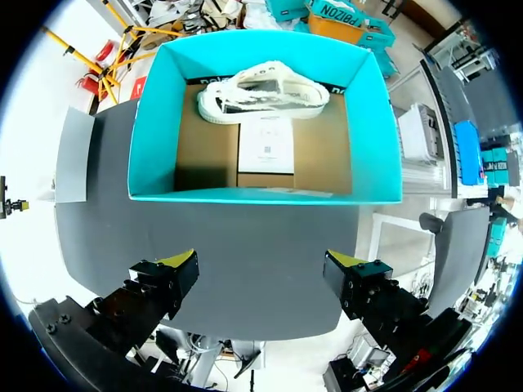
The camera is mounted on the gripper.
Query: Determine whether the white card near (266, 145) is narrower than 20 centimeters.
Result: yes
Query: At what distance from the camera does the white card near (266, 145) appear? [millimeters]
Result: 348 millimeters
